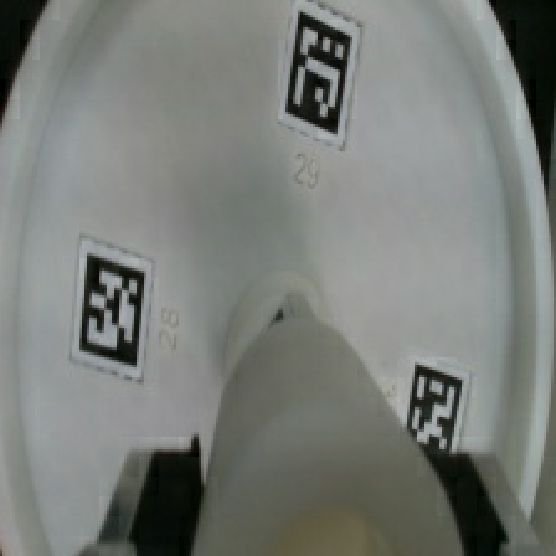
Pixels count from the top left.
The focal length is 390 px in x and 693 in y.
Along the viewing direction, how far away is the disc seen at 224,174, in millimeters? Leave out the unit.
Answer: 141
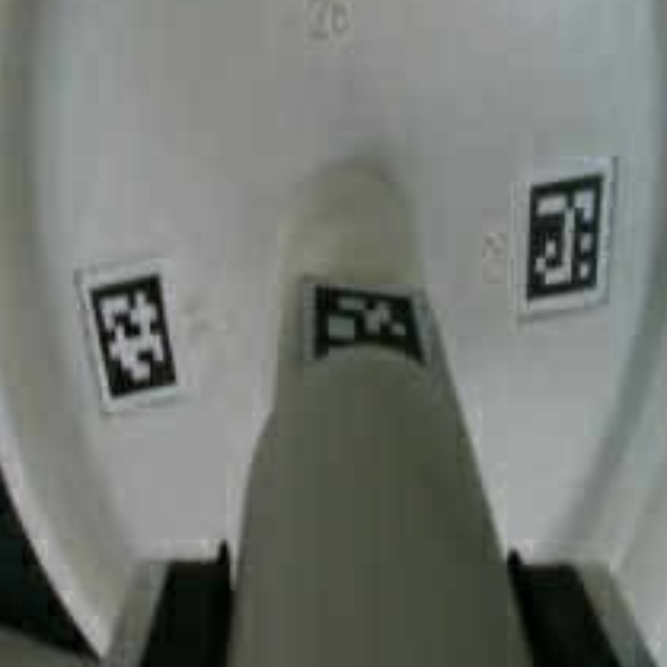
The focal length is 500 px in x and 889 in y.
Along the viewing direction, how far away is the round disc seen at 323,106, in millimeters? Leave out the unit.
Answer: 135
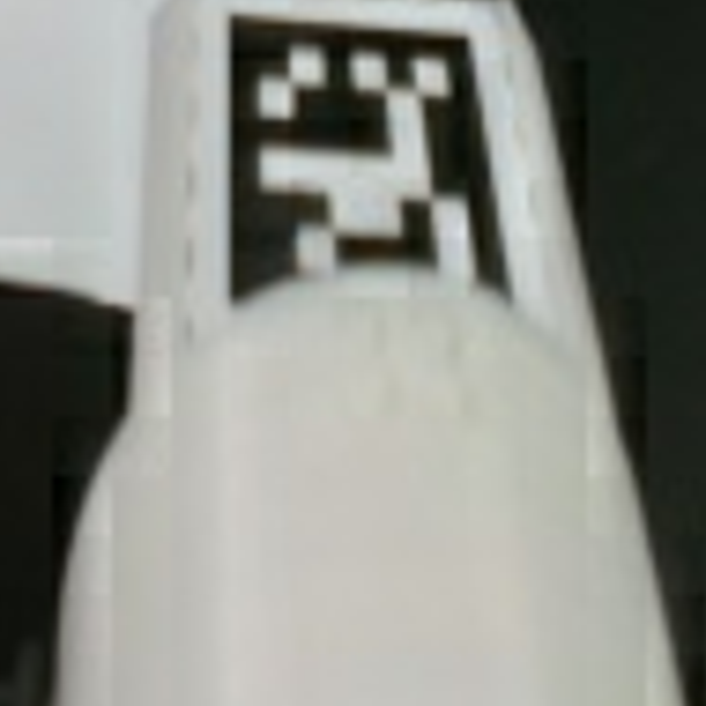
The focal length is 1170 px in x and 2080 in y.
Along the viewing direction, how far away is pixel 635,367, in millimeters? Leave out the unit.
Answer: 188
